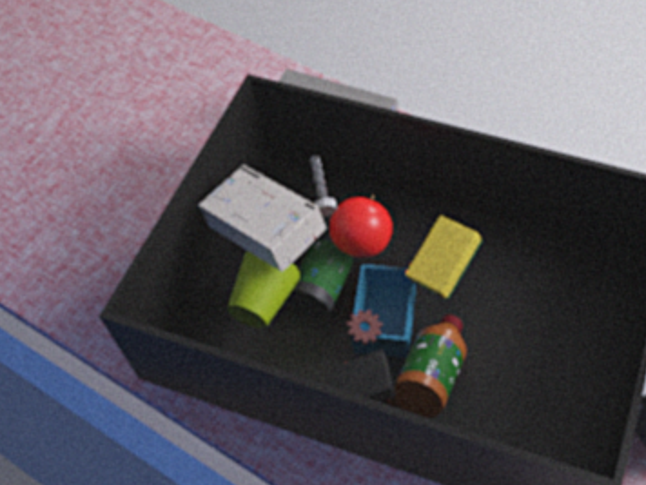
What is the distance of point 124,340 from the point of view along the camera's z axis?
1.083 meters

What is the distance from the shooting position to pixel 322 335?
1.193 meters

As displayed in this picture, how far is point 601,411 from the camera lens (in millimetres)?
1093

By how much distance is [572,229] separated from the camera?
1.218 meters

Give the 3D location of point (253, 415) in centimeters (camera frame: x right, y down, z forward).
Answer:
(-8.6, 21.5, 112.7)

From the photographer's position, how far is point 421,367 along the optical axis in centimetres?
106.2

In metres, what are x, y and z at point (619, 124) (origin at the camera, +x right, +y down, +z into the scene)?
(0.736, -0.293, 2.183)

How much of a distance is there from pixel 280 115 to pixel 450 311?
366 millimetres

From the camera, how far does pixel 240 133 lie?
1.252m

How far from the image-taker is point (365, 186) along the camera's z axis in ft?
4.335

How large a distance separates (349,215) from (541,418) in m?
0.348

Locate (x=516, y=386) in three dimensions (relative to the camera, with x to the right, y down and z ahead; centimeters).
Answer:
(24.4, 18.1, 112.4)

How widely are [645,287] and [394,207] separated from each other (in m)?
0.365

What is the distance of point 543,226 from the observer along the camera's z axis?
123.8cm

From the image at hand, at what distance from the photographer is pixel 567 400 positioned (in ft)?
3.629
